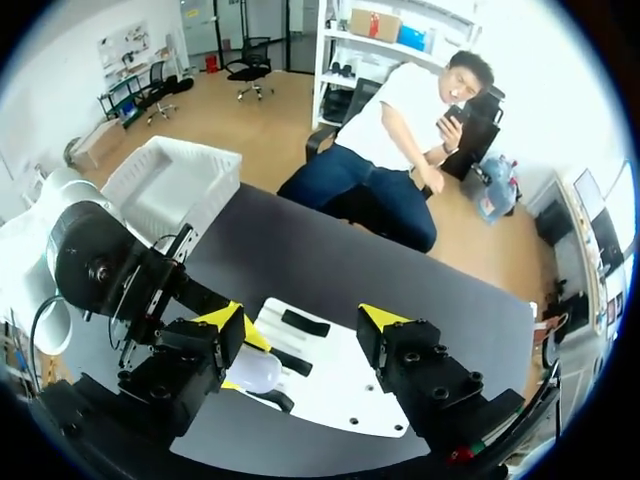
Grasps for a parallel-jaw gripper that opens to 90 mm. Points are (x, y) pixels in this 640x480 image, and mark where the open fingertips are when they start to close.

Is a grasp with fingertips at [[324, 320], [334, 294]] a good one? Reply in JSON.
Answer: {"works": false, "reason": "misses"}

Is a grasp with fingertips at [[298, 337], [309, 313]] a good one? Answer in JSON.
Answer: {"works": true}

